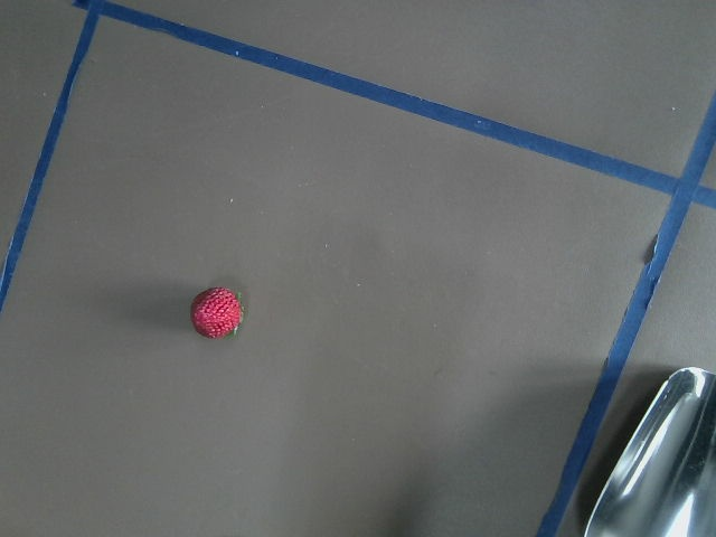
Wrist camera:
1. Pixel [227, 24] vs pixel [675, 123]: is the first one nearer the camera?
nope
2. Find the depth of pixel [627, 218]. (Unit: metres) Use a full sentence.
Measured from the camera, pixel [627, 218] is 0.296 m away.
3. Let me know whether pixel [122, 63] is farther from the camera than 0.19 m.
yep
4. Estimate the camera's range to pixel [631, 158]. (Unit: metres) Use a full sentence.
Pixel [631, 158] has a depth from the camera of 0.296 m.
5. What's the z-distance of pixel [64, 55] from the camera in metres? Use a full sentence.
Pixel [64, 55] has a depth from the camera of 0.362 m.
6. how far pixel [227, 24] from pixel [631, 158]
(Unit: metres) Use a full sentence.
As the crow flies, pixel [227, 24] to pixel [631, 158] is 0.265 m.
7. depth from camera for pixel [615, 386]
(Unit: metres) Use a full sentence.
In camera coordinates, pixel [615, 386] has a depth of 0.298 m.
